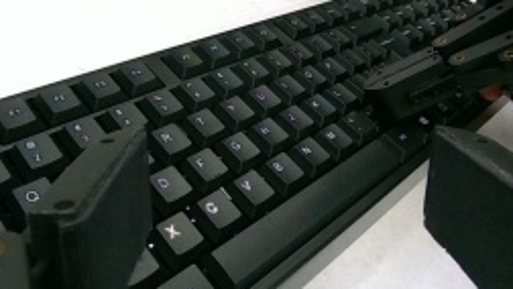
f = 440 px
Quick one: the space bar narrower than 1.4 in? Yes.
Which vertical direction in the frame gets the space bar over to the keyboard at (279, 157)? up
